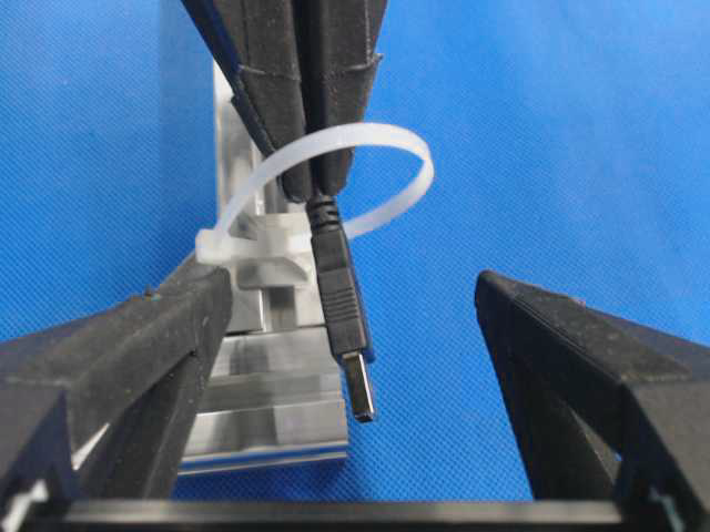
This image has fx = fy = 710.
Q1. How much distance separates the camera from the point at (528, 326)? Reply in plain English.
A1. The depth of the point at (528, 326) is 11.8 centimeters.

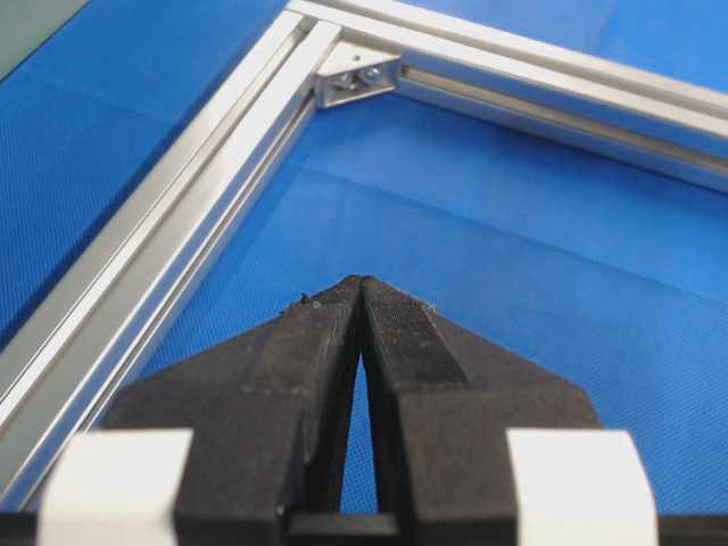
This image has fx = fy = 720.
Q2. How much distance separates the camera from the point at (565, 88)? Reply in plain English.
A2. The depth of the point at (565, 88) is 29.7 centimeters.

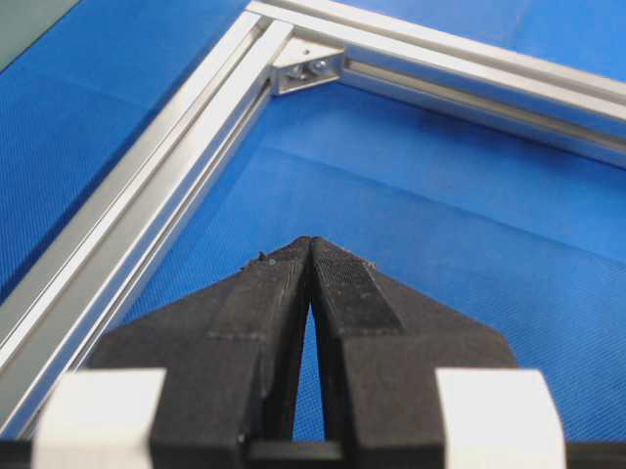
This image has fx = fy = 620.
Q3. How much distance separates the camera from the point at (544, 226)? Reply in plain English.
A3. The depth of the point at (544, 226) is 27.8 centimeters.

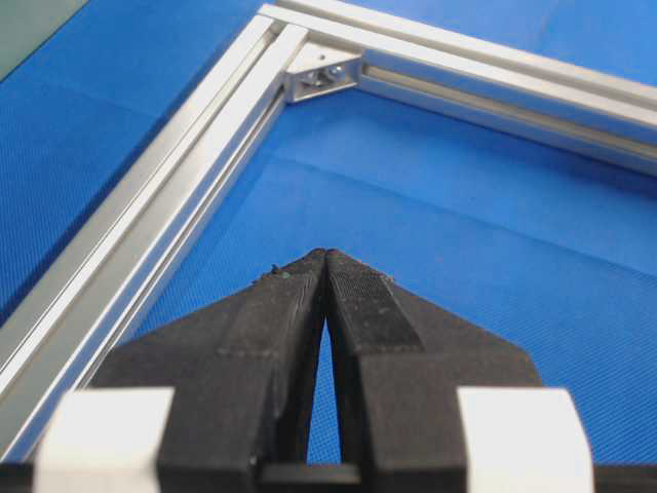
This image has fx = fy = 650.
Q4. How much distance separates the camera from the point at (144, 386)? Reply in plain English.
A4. The depth of the point at (144, 386) is 7.2 centimeters.

